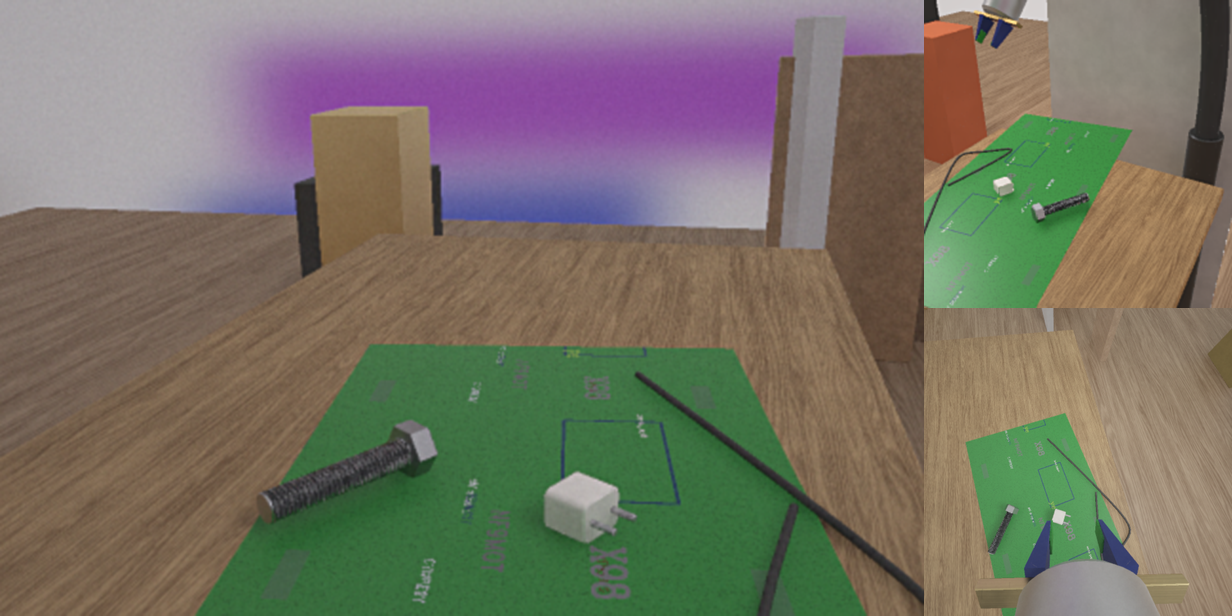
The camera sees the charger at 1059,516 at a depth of 405 mm.
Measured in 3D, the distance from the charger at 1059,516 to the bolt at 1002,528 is 145 mm.
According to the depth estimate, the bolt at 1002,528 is 377 mm from the camera.
